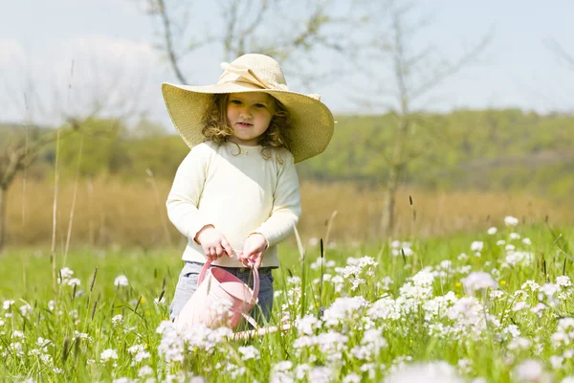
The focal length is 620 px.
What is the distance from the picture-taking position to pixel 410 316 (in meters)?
2.69

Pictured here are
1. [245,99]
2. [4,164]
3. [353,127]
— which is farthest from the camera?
[353,127]

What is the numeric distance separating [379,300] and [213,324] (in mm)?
836

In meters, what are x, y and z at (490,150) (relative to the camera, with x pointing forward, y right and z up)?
(34.06, 11.24, 2.25)

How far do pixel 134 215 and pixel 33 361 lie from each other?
19.4 meters

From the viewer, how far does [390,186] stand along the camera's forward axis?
48.7 feet

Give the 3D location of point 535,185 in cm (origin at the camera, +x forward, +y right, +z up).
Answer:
(3450, 1390, 35)

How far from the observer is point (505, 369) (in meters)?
1.79

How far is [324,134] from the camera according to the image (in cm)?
358

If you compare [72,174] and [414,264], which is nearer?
[414,264]

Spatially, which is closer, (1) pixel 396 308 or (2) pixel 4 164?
(1) pixel 396 308

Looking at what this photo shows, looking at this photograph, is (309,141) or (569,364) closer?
(569,364)

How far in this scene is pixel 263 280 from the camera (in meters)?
3.26

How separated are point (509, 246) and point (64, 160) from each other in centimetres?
3457

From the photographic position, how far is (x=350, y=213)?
1956 centimetres

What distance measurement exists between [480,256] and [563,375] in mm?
3048

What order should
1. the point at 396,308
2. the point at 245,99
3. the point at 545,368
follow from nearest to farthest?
the point at 545,368
the point at 396,308
the point at 245,99

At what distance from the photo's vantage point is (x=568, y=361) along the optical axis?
2117 mm

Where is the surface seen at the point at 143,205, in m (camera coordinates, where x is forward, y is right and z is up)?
(21.97, -5.13, -0.49)

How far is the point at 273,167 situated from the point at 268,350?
3.92ft

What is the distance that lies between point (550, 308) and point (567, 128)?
97.4 ft

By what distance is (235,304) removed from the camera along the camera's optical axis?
2.88 metres

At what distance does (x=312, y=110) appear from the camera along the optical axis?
3.48m
